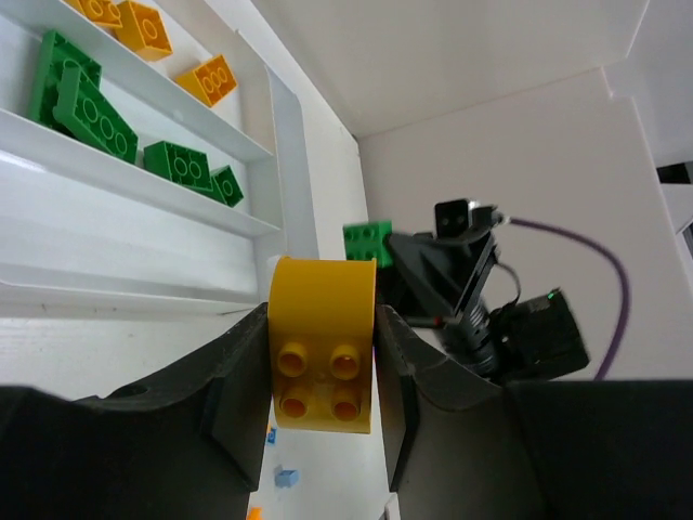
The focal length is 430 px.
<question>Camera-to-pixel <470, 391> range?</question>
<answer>7.4 centimetres from the camera.</answer>
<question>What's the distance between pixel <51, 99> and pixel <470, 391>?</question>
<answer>26.6 centimetres</answer>
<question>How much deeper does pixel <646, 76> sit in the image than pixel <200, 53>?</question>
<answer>My estimate is 46.2 centimetres.</answer>
